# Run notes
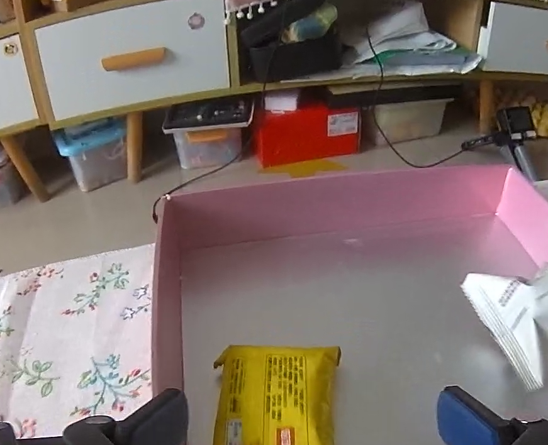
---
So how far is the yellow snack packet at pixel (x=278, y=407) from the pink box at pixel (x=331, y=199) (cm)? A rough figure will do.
The segment joining the yellow snack packet at pixel (x=278, y=407) and the pink box at pixel (x=331, y=199) has a length of 16 cm.

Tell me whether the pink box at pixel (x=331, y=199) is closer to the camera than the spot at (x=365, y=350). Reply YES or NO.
NO.

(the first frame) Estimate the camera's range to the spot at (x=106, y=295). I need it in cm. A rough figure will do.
The image puts the spot at (x=106, y=295) at a depth of 29 cm.

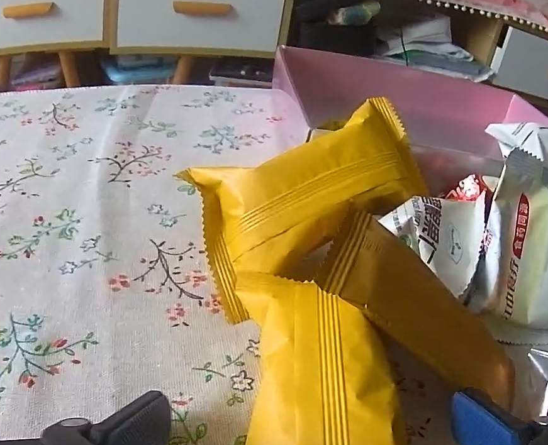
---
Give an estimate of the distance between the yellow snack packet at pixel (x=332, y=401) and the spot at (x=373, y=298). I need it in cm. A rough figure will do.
The distance separating the yellow snack packet at pixel (x=332, y=401) and the spot at (x=373, y=298) is roughly 4 cm.

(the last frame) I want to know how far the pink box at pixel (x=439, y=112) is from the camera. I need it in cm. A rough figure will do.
The pink box at pixel (x=439, y=112) has a depth from the camera of 44 cm.

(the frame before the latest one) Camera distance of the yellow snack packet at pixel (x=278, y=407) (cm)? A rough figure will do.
Relative to the camera, the yellow snack packet at pixel (x=278, y=407) sits at a depth of 19 cm.

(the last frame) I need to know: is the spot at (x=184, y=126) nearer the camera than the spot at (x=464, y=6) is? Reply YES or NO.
YES.

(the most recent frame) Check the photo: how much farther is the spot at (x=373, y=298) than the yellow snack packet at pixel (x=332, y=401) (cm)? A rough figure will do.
The spot at (x=373, y=298) is farther from the camera than the yellow snack packet at pixel (x=332, y=401) by 2 cm.

